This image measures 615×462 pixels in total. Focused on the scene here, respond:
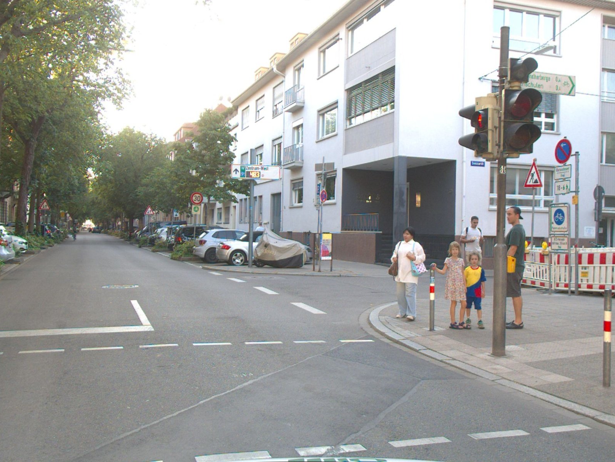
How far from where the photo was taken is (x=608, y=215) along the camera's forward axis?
27.2 meters

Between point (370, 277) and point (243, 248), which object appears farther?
point (243, 248)

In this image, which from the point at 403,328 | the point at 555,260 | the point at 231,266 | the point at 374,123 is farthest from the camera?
the point at 374,123

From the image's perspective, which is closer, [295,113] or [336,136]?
[336,136]

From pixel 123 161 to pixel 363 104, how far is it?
4134cm

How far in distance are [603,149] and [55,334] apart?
81.7 feet

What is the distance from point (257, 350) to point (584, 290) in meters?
10.8

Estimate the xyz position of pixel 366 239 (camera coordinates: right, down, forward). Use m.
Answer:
(2.45, 0.33, 25.85)

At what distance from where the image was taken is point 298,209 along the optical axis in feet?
112

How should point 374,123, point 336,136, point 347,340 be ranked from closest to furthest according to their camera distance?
1. point 347,340
2. point 374,123
3. point 336,136

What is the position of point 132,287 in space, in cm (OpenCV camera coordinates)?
(-420, 128, 1488)

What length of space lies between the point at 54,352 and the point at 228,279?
32.9ft

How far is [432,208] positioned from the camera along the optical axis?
25.7 m

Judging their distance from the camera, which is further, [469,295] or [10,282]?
[10,282]

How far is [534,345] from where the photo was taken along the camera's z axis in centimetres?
834

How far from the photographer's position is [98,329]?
355 inches

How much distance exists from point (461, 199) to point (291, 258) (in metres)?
7.06

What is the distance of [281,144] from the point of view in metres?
37.7

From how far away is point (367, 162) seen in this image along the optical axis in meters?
25.9

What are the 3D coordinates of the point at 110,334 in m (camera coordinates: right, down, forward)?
(-2.73, 1.37, 8.59)

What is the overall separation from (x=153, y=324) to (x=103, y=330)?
0.74 metres

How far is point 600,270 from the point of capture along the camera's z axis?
48.0 ft

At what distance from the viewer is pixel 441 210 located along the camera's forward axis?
25.1 metres
